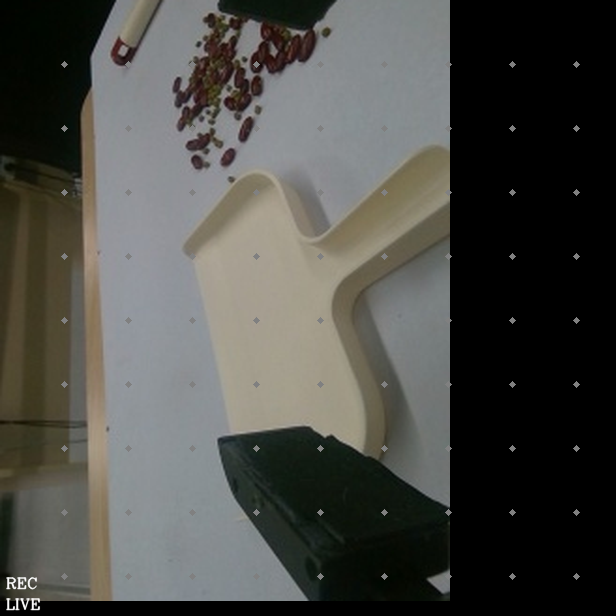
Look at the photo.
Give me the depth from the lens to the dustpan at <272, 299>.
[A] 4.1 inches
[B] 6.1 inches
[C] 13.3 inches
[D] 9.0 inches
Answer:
[D] 9.0 inches
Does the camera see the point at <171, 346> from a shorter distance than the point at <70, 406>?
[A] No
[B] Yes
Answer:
[B] Yes
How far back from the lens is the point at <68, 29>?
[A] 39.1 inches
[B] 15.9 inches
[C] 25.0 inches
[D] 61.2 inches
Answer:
[A] 39.1 inches
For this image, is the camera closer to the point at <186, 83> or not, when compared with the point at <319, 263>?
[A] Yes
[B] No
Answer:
[B] No
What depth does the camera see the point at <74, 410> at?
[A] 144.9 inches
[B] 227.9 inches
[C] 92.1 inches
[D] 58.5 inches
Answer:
[D] 58.5 inches
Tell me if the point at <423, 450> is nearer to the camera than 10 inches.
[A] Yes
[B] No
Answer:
[A] Yes
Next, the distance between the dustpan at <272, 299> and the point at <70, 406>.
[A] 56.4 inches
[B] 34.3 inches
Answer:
[A] 56.4 inches
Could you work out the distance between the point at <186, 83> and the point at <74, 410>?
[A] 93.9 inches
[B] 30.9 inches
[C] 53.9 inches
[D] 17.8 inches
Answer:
[C] 53.9 inches
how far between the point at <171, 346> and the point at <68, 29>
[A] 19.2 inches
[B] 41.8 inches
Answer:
[B] 41.8 inches
